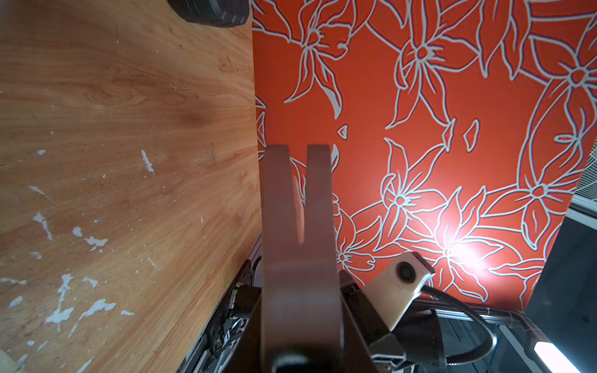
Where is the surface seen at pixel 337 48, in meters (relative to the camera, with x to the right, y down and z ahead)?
(0.101, -0.355, 0.603)

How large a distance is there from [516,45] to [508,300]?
76.0 centimetres

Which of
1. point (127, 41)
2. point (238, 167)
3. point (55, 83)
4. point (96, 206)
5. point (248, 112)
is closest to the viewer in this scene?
point (55, 83)

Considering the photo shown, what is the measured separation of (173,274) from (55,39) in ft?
0.871

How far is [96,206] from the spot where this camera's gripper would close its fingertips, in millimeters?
221

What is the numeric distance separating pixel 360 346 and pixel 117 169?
0.263 metres

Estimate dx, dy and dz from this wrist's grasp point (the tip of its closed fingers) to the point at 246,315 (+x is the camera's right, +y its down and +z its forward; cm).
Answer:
(-12.4, 23.2, 37.0)

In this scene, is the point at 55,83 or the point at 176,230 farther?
the point at 176,230

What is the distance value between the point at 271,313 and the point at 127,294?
260mm

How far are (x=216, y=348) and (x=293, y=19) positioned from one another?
78.3 cm

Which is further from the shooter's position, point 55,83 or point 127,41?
point 127,41

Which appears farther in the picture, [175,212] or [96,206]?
[175,212]

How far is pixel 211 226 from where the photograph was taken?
39.3 centimetres

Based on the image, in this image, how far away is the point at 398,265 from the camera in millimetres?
238

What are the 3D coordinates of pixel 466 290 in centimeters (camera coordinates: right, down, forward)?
(58.4, 36.7, 74.0)

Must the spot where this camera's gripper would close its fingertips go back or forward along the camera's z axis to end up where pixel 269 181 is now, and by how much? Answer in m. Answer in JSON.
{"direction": "back", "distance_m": 0.017}

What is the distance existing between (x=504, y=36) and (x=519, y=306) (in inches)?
31.93

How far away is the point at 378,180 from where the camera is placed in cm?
68.5

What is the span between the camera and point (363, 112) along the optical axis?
637 millimetres

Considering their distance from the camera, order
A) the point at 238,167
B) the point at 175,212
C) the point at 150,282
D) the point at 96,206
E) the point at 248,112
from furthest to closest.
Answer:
1. the point at 248,112
2. the point at 238,167
3. the point at 175,212
4. the point at 150,282
5. the point at 96,206

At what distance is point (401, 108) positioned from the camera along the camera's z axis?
61.1cm

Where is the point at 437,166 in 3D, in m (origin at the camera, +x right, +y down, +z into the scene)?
(0.413, -0.040, 0.638)

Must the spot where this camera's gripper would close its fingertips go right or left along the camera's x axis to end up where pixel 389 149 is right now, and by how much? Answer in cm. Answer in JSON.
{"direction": "right", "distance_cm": 27.1}

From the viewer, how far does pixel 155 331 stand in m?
0.270

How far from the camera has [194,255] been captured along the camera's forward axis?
348mm

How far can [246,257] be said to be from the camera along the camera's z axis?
576 mm

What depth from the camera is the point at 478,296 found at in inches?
29.09
